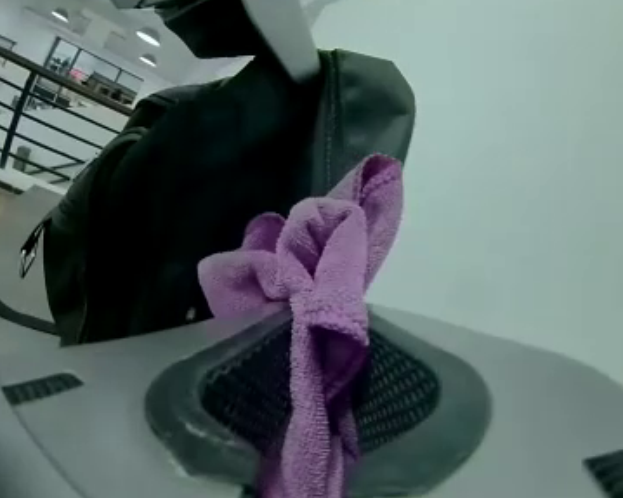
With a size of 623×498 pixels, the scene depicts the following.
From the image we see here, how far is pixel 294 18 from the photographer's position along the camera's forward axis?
0.121 m

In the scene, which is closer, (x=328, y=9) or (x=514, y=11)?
(x=514, y=11)

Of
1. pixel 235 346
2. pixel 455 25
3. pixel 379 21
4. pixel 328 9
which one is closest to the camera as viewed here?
pixel 235 346

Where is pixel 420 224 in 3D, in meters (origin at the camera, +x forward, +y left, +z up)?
(0.551, -0.240, 0.046)

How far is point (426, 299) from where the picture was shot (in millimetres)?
521

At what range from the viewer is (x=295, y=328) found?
100mm

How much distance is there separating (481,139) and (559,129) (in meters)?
0.161

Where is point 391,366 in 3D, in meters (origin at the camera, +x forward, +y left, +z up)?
(0.085, -0.025, -0.040)

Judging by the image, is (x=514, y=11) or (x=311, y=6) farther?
(x=311, y=6)

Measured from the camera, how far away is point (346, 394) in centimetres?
10.2

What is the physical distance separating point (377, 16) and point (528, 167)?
87.8 cm

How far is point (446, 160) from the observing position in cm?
51.5

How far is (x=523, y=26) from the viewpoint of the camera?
0.360 m

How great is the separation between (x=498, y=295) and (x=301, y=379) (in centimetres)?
46.2

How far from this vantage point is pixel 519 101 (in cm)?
39.0

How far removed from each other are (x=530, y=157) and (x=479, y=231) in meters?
0.176

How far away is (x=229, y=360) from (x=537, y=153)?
57.1cm

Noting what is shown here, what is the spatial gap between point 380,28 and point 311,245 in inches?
41.29

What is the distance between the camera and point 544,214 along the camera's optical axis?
0.367 m

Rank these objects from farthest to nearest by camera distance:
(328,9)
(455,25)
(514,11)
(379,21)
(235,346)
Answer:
(328,9), (379,21), (455,25), (514,11), (235,346)

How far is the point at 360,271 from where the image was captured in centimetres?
10.4

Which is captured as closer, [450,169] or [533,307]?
[533,307]

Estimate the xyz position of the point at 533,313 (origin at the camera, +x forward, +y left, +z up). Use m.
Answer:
(0.368, -0.363, -0.130)
